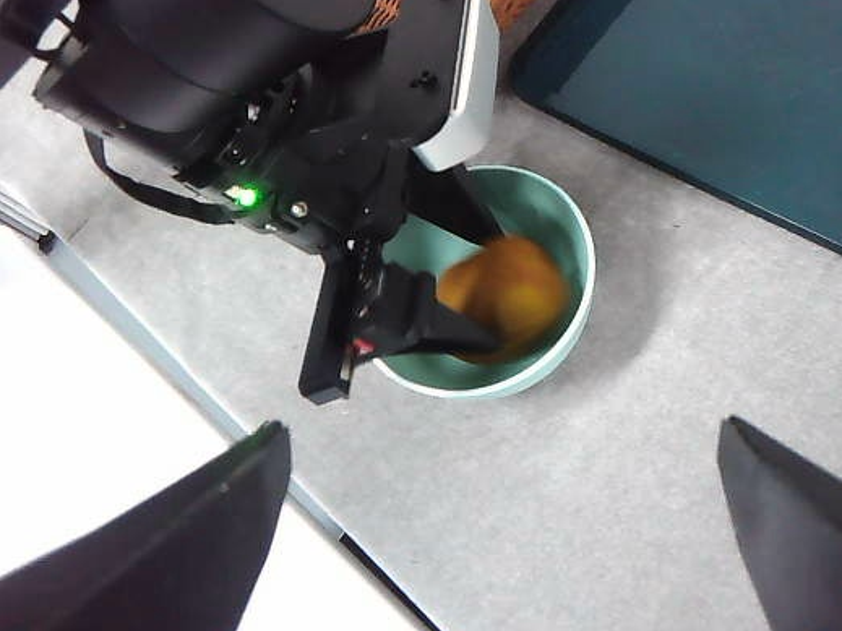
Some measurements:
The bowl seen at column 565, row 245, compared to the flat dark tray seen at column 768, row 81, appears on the left side in the image.
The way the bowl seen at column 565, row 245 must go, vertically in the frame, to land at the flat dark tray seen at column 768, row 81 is up.
